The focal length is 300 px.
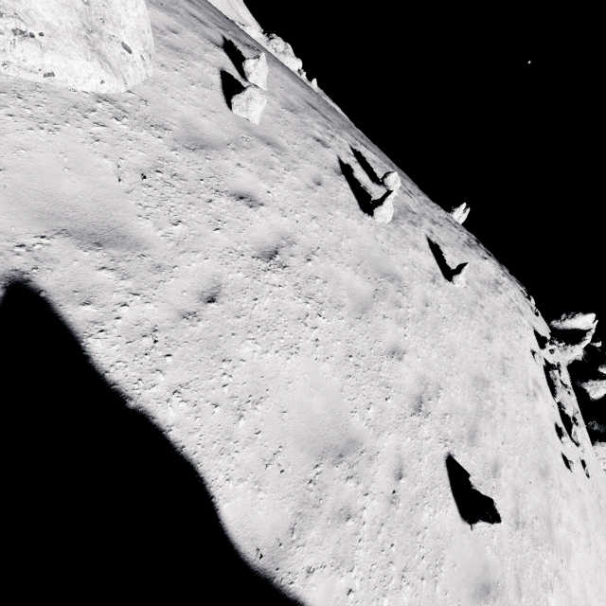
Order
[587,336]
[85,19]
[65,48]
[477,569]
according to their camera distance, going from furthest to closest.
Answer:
[587,336], [477,569], [85,19], [65,48]

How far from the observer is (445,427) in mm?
6320

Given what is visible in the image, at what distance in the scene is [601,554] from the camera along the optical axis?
10641 mm

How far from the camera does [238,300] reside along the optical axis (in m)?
4.25

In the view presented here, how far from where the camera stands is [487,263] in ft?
51.0

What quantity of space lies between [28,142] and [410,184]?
13.3 m

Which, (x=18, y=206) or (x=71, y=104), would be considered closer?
(x=18, y=206)

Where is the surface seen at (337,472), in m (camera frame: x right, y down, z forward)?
(0.48, 2.36, 4.21)

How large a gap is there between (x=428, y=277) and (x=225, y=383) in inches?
279

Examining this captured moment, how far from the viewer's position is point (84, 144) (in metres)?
3.80

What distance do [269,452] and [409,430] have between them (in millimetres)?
3038

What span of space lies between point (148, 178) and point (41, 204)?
4.38 ft

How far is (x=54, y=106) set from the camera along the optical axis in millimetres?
3758

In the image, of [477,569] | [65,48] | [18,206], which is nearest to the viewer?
[18,206]

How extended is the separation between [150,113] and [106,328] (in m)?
3.60

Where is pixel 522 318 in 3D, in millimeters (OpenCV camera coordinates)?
(11117, 792, 15367)

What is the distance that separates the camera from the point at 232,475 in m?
3.32

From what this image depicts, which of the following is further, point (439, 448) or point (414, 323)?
point (414, 323)

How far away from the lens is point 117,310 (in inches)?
127

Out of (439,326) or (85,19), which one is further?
(439,326)

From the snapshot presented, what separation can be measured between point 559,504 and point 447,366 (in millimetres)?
6602

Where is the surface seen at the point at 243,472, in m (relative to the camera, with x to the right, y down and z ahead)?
(-0.67, 1.91, 3.42)

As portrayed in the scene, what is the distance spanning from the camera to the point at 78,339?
2.91m
